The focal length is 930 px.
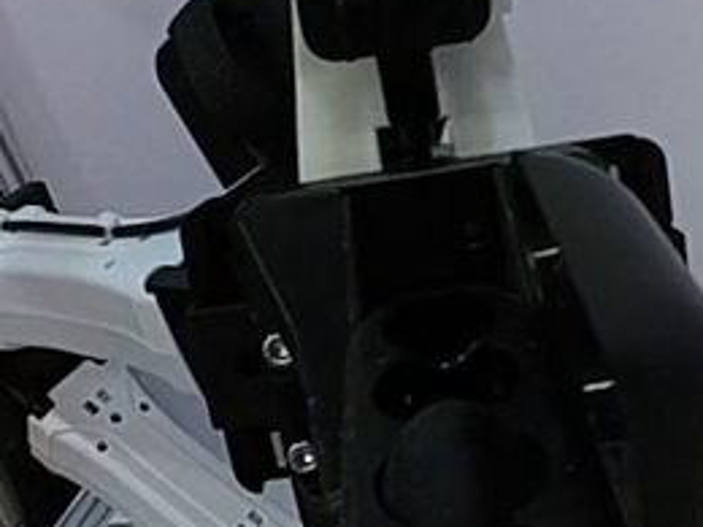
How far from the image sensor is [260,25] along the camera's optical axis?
9.58 inches

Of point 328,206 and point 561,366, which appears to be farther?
point 328,206

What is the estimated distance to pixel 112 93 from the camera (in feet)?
2.008

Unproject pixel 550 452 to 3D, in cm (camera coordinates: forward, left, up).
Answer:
(8.2, -1.8, -1.7)

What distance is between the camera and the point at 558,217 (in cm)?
9.1

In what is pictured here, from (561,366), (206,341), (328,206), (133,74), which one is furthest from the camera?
(133,74)

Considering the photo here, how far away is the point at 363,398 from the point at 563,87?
44.6 centimetres

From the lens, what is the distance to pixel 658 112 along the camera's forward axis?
0.504 m

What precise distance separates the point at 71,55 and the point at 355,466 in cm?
57.7

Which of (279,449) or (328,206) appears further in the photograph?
(279,449)

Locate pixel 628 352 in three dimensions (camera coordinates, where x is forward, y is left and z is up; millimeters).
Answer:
(70, -22, -7)

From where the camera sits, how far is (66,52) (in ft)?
1.998

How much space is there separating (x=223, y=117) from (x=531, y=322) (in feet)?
0.568

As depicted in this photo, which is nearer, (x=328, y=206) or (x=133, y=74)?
(x=328, y=206)

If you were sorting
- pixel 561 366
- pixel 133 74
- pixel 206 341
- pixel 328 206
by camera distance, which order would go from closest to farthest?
pixel 561 366 → pixel 328 206 → pixel 206 341 → pixel 133 74

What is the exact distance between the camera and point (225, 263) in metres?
0.189

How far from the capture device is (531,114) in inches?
20.74

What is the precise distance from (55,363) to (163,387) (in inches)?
2.43

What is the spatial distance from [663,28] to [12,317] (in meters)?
0.375

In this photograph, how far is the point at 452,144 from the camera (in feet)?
0.611

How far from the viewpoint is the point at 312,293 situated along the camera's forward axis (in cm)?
14.8

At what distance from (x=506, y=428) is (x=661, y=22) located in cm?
45.0

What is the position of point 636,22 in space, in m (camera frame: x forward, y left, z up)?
(0.484, -0.157, 0.134)
